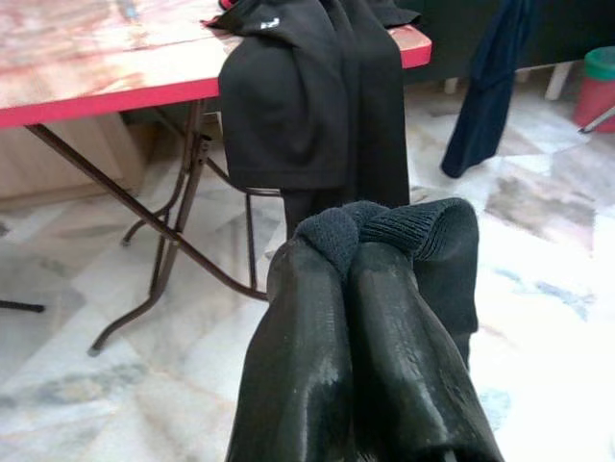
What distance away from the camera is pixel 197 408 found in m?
0.823

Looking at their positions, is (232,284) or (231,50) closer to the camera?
(231,50)

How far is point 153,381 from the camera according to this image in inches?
34.43

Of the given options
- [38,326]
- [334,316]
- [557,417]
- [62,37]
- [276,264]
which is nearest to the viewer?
[334,316]

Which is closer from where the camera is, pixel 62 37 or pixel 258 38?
pixel 258 38

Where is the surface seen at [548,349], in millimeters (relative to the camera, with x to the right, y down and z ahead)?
(528, 269, 865)

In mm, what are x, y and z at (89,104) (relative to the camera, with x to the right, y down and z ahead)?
(-204, -114, 355)

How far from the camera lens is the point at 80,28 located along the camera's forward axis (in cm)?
52.0

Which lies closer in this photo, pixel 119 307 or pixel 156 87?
pixel 156 87

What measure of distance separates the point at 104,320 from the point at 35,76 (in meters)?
0.780

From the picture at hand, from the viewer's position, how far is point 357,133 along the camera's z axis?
1.243 ft

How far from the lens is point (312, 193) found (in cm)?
39.5

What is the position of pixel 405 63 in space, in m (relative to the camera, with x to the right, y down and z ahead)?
(0.091, -0.162, 0.378)

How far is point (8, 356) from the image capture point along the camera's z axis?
952mm

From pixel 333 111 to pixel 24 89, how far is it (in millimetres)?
297

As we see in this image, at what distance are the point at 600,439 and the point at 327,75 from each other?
84.2 centimetres

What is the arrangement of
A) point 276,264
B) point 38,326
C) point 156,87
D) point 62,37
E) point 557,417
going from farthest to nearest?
point 38,326 → point 557,417 → point 62,37 → point 156,87 → point 276,264

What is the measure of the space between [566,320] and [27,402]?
1.247 m

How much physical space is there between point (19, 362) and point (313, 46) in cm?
104.0

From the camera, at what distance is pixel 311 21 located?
373 millimetres

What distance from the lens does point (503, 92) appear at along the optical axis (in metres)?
1.061

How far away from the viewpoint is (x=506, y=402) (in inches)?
31.08

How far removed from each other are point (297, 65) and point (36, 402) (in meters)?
0.952
